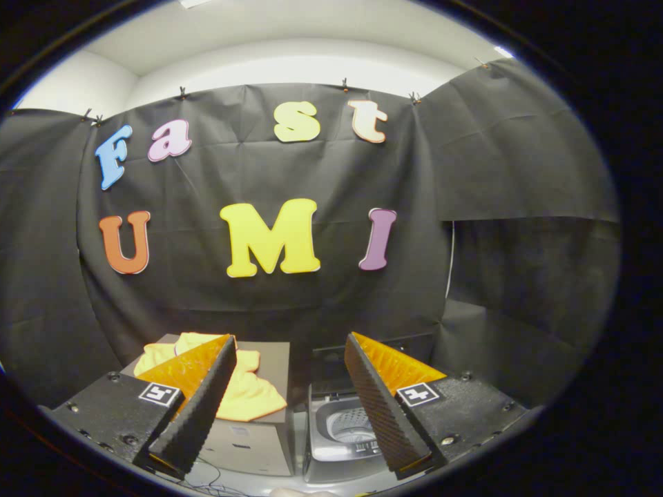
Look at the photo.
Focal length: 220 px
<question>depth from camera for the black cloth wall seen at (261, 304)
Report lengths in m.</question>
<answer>Looks like 0.820 m.</answer>
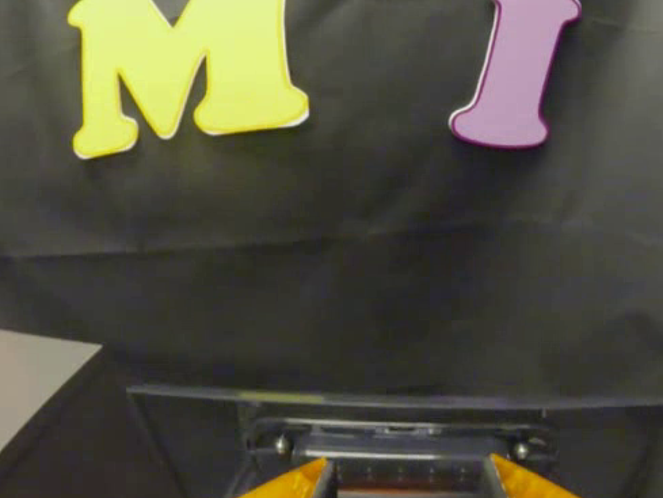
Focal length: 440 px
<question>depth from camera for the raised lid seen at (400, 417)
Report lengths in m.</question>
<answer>Looks like 0.225 m.</answer>
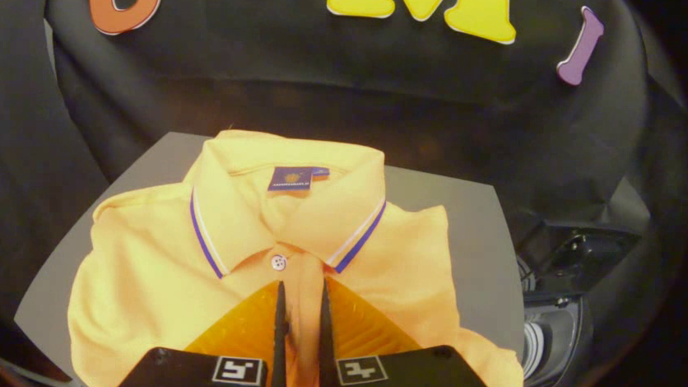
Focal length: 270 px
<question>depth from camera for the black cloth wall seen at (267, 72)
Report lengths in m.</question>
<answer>Looks like 0.461 m.</answer>
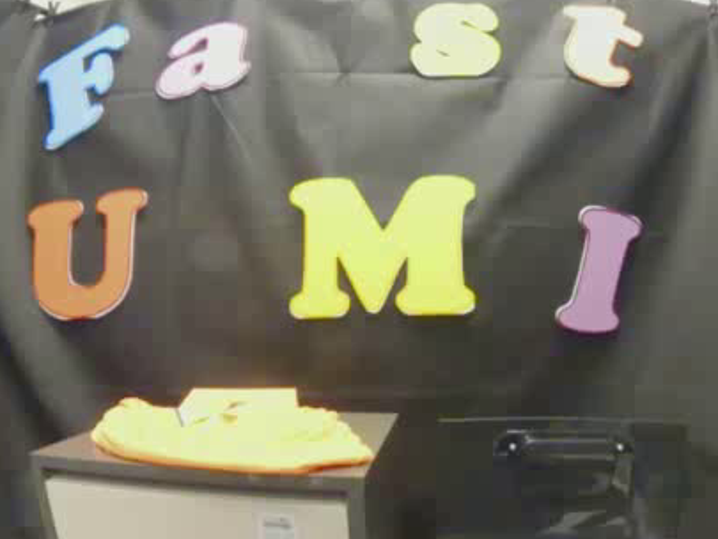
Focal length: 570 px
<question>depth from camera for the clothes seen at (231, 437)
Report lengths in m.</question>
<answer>Looks like 0.575 m.</answer>
